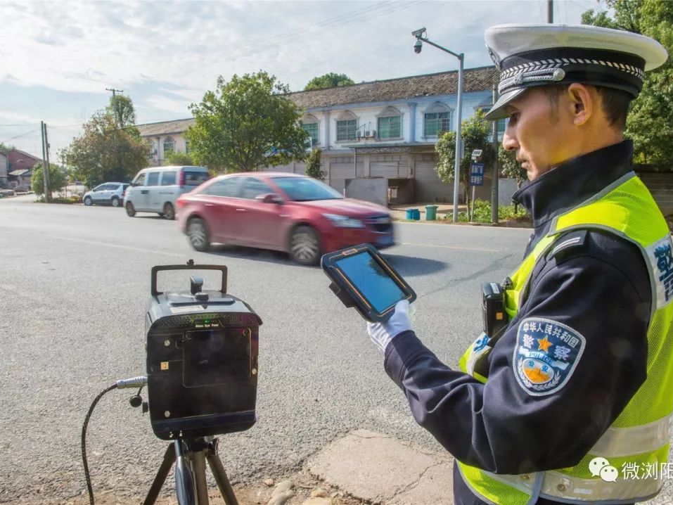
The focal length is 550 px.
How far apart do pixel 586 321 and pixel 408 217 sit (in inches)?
811

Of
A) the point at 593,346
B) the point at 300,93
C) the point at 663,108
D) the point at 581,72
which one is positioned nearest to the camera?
the point at 593,346

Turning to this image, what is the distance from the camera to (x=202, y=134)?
2895 cm

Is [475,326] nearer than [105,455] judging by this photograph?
No

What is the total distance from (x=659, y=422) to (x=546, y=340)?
16.1 inches

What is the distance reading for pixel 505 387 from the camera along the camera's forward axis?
1.10m

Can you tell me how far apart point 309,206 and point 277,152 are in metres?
22.4

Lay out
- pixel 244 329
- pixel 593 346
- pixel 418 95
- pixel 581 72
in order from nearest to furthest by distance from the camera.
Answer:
1. pixel 593 346
2. pixel 581 72
3. pixel 244 329
4. pixel 418 95

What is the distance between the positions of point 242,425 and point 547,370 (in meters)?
1.04

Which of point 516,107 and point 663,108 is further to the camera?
point 663,108

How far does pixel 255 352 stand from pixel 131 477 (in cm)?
163

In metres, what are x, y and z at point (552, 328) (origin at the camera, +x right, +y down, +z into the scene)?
(0.40, 0.14, 1.04)

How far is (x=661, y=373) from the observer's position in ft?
3.89

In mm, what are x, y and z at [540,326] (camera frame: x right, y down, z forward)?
(389, 142, 1058)

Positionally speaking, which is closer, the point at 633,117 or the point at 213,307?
the point at 213,307

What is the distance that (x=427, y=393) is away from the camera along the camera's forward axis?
1.22 meters

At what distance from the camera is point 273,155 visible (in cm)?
3089

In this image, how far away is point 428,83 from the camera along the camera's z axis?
33.6 metres

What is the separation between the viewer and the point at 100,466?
2951mm

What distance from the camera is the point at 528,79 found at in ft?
4.30

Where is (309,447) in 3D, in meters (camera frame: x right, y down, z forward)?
(-0.16, 1.13, 3.16)

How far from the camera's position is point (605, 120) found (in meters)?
1.24

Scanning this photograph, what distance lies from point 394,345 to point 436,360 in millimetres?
106
